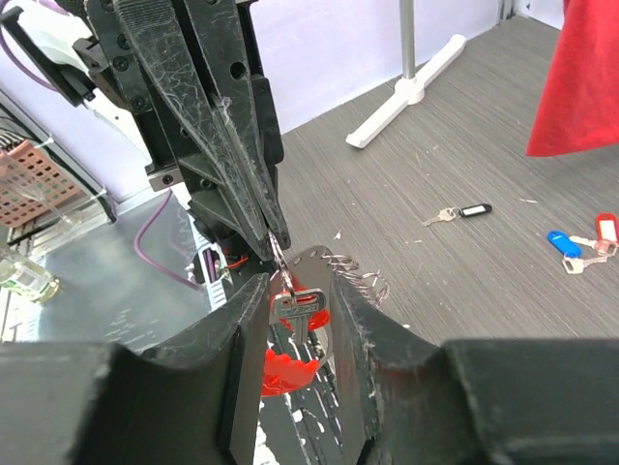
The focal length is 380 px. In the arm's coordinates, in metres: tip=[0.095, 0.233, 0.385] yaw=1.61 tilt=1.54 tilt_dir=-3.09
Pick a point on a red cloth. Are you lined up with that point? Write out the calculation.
Red cloth: pixel (576, 120)
Going straight down, the gripper lands at: (393, 446)
Error right in the image: about 0.258 m
Error up in the image: about 0.280 m
Image right, in the arm's axes = (cos(yaw), sin(yaw)) = (cos(1.61), sin(1.61)) = (-0.039, 0.999)
Image up, in the arm's axes = (-sin(yaw), cos(yaw)) = (-0.999, -0.039)
Move = error right * image right + error up * image up = 0.258 * (-0.039, 0.999) + 0.280 * (-0.999, -0.039) = (-0.290, 0.247) m
Target = tip + move = (0.095, 0.233) + (-0.290, 0.247) = (-0.195, 0.480) m
Length of the move = sqrt((-0.290)^2 + 0.247^2) = 0.381 m
Lined up (within 0.02 m)? 0.381 >= 0.02, so no
